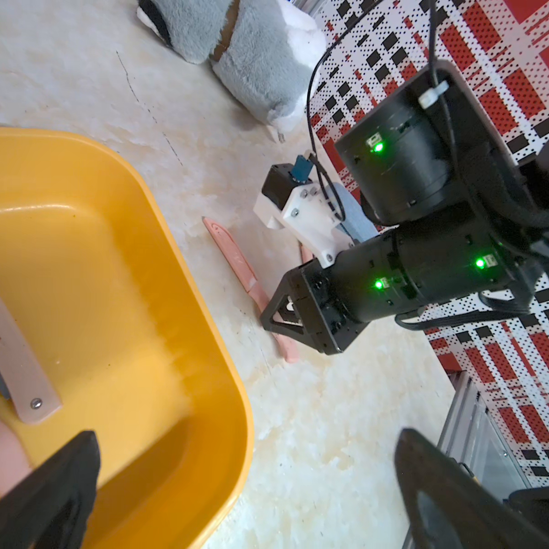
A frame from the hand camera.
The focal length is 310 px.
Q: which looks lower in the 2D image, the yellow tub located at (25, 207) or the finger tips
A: the finger tips
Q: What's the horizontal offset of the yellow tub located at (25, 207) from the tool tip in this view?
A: left: 16.2 cm
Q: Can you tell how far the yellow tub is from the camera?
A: 22.9 cm
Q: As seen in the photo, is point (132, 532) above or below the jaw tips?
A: below
